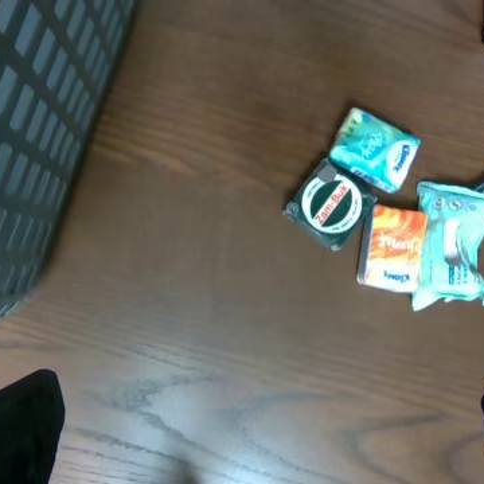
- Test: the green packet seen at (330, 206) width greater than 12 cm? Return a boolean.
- False
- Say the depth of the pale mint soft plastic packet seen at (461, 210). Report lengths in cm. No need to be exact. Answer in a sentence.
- Along the camera's viewing axis, the pale mint soft plastic packet seen at (461, 210) is 40 cm out.
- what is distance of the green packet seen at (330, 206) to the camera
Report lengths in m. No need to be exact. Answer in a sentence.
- The depth of the green packet seen at (330, 206) is 0.40 m.
